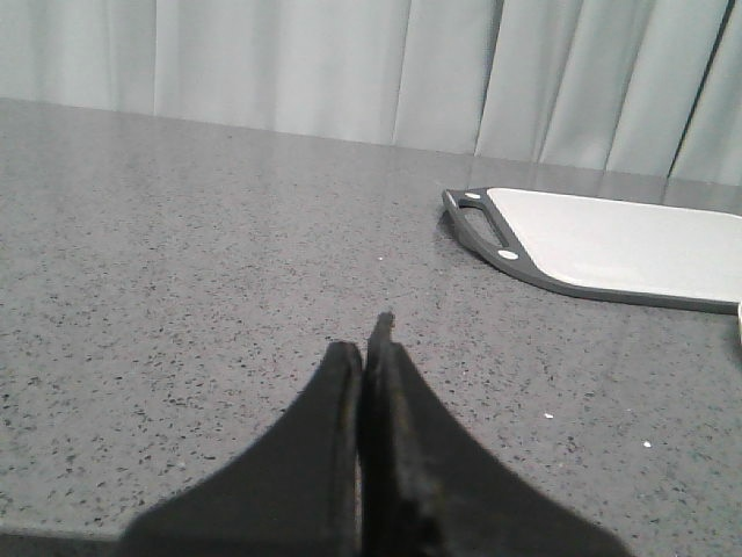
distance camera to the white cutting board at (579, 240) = 48.8 centimeters.
